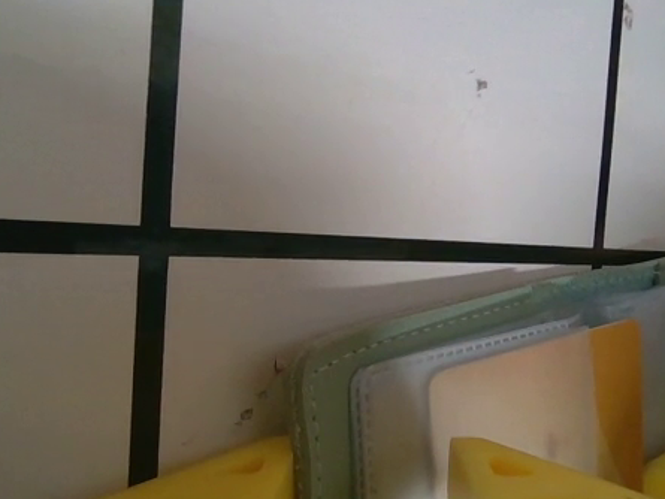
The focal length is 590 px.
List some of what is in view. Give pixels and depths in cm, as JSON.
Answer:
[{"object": "white tiles", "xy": [387, 66], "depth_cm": 9.8}, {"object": "card holder", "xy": [320, 484], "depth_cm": 8.9}]

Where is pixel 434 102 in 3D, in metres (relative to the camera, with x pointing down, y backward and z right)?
(-0.026, -0.104, 0.018)

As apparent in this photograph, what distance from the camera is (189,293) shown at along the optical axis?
8.4cm

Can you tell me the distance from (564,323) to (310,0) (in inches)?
3.14

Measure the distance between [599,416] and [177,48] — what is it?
0.105 m

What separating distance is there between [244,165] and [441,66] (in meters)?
0.042

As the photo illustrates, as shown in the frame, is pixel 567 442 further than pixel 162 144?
Yes

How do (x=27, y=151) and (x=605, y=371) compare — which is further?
(x=605, y=371)

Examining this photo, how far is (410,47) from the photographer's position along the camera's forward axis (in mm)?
100

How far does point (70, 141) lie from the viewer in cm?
7.4

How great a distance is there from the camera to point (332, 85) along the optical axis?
0.305 feet

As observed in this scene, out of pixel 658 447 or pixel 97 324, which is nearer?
pixel 97 324

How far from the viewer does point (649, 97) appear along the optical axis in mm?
139

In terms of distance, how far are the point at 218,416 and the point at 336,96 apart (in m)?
0.052

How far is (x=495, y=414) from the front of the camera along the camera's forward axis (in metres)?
0.106

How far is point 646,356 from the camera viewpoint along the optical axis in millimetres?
138

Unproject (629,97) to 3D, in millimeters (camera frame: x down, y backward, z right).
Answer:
(-36, -135, 70)

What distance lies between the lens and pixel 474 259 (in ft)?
0.367
